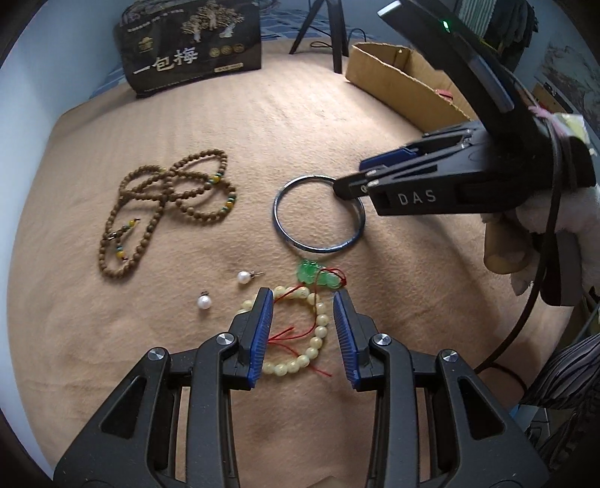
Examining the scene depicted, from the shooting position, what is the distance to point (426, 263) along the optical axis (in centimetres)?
16.0

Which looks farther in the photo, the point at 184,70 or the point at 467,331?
the point at 184,70

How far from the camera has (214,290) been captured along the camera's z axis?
0.143 m

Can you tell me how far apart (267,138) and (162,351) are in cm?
20.3

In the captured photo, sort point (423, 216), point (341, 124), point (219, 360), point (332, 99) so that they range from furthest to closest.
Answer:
point (332, 99) → point (341, 124) → point (423, 216) → point (219, 360)

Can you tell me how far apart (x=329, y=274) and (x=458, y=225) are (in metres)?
0.136

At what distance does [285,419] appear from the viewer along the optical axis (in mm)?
108

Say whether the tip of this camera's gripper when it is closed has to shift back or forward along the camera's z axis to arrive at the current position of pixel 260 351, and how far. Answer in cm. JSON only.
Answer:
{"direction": "back", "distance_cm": 5.5}

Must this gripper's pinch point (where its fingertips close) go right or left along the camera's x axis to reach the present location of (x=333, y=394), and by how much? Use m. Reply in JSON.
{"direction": "right", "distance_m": 0.020}

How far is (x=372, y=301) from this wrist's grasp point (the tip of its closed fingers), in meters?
0.051

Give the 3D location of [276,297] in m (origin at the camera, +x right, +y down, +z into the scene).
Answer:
(-0.015, 0.038, 0.142)

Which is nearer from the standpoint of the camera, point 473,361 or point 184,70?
point 473,361

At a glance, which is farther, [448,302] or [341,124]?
[341,124]

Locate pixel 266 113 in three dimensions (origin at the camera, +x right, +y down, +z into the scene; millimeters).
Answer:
(-39, -140, 234)

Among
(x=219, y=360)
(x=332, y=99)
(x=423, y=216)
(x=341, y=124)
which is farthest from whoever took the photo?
(x=332, y=99)

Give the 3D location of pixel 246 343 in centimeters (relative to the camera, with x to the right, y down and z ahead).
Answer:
(-1.9, 3.7, 7.2)

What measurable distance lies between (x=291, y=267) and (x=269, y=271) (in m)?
0.016

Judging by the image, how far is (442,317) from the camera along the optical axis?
141mm

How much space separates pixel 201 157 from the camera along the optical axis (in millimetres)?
196

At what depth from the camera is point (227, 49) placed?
25.9 cm

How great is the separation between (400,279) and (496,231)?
7.7 centimetres

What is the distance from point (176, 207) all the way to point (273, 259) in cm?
9.4

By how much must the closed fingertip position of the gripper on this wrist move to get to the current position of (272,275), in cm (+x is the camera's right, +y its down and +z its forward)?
(-1.9, -1.0, 2.0)

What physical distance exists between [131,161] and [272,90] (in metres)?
0.198

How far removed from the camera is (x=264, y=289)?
4.43 inches

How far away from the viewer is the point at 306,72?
0.301 meters

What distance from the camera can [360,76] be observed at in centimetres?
26.1
